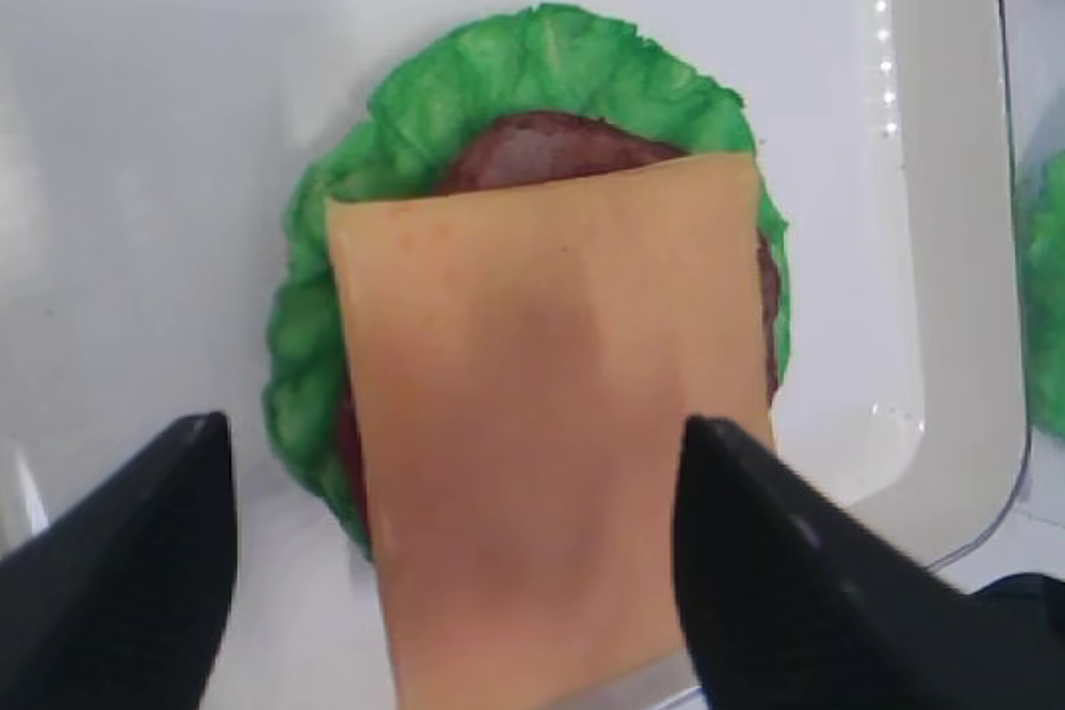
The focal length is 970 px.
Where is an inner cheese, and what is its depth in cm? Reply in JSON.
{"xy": [539, 332], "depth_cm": 15.9}
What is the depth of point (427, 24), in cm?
20.0
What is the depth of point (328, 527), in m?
0.202
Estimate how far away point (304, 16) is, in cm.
19.0
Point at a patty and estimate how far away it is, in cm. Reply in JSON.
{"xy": [531, 148], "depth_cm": 16.6}
